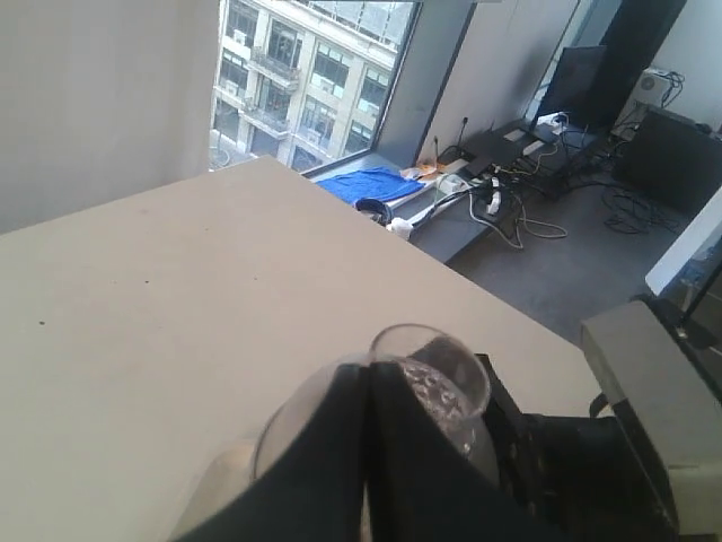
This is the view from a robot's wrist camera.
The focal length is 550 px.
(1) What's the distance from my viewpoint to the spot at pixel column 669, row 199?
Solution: ~114.9in.
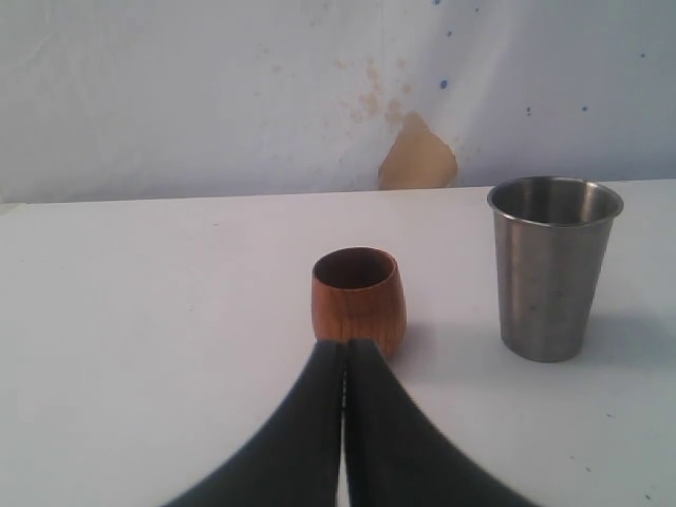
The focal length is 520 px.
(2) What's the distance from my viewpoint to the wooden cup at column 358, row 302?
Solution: ~15.1in.
